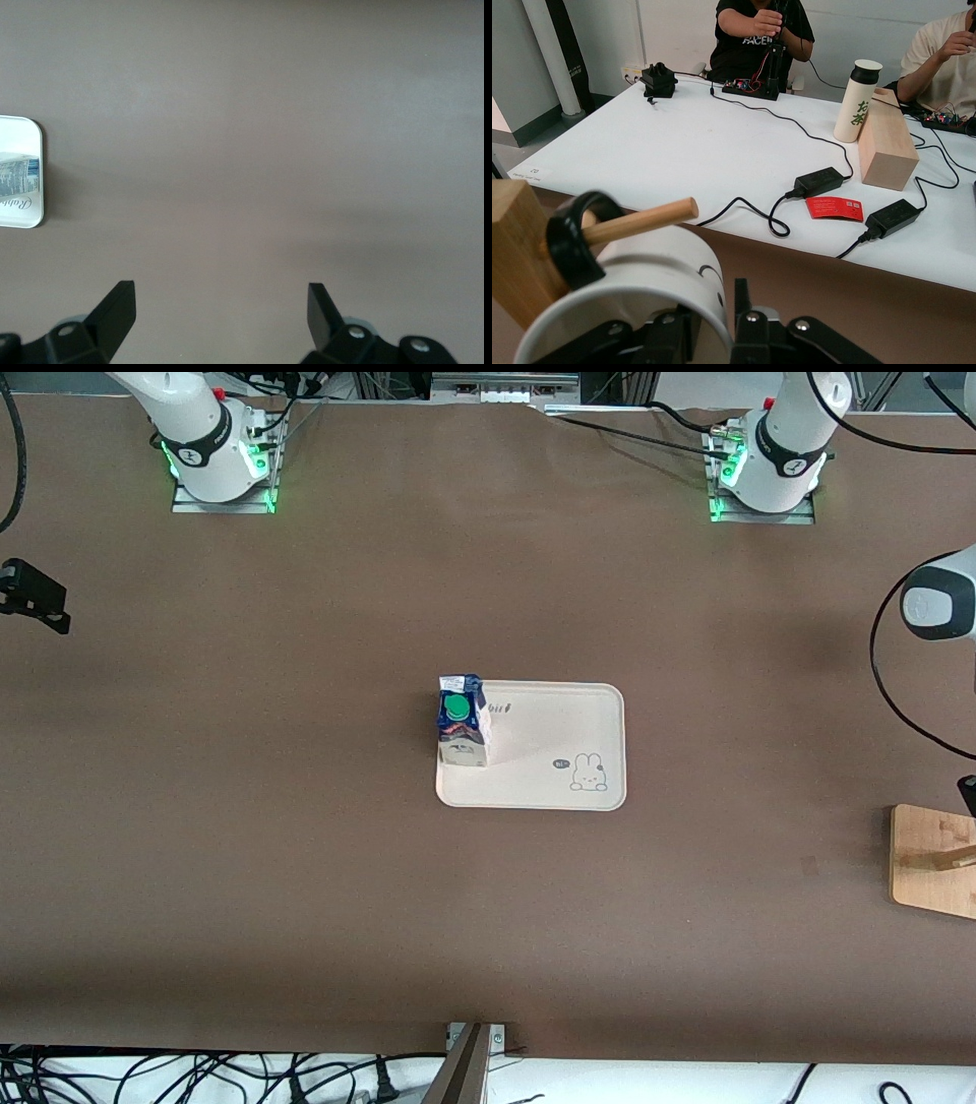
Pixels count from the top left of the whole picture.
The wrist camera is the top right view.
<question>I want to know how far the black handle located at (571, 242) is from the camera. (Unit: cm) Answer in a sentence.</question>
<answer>In this image, the depth of the black handle located at (571, 242) is roughly 12.1 centimeters.</answer>
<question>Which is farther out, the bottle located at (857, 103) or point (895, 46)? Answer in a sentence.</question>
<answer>In this photo, of the bottle located at (857, 103) and point (895, 46), the more distant one is point (895, 46).</answer>
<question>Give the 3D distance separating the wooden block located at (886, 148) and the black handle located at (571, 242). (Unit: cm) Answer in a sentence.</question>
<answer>The straight-line distance between the wooden block located at (886, 148) and the black handle located at (571, 242) is 68.4 centimeters.</answer>
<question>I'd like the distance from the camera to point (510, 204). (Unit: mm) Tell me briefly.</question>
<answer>The camera sees point (510, 204) at a depth of 116 millimeters.</answer>
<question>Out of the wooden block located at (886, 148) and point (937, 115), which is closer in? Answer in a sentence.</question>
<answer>Of the wooden block located at (886, 148) and point (937, 115), the camera is closer to the wooden block located at (886, 148).</answer>
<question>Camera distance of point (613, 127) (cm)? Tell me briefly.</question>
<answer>Point (613, 127) lies at roughly 81.1 centimeters from the camera.</answer>
